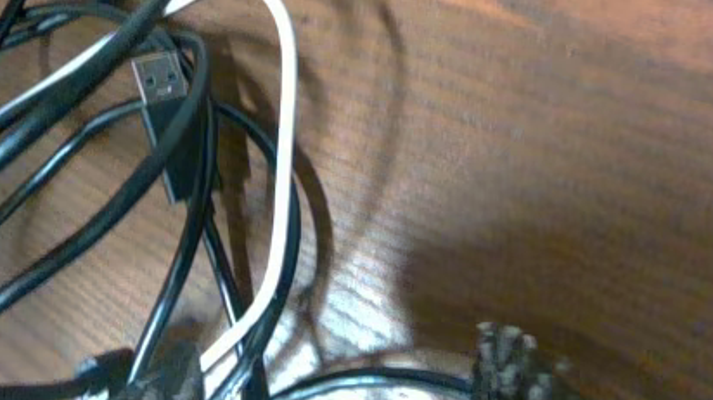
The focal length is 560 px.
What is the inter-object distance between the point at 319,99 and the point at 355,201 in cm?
3.0

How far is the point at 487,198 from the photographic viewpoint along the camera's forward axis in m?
0.14

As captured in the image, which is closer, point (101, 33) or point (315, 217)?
point (315, 217)

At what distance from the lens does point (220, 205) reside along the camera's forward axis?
0.16 m

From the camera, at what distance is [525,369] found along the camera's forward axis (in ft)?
0.27

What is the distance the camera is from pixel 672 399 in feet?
0.40

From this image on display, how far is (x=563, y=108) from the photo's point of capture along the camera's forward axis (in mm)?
134

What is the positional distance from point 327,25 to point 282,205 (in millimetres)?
51

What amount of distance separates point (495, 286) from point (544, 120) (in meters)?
0.04

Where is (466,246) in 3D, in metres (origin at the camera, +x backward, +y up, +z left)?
(-0.137, -0.011, -0.026)

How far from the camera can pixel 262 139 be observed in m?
0.15

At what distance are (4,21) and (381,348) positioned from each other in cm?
16.7

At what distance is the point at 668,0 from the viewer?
13.0cm

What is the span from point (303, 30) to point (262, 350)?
8.7cm

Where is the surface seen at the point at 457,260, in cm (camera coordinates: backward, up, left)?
(-13.7, -1.5, -2.4)

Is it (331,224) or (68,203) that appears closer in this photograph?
(331,224)

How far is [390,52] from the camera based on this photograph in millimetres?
148

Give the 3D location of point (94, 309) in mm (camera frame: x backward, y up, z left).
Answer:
(-167, -33, 80)

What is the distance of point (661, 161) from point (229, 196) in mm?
108

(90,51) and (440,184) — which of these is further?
(90,51)

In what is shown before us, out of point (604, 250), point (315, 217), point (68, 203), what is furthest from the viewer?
point (68, 203)

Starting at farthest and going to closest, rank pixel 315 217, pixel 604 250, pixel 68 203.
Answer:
1. pixel 68 203
2. pixel 315 217
3. pixel 604 250

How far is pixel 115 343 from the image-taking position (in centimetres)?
16.4
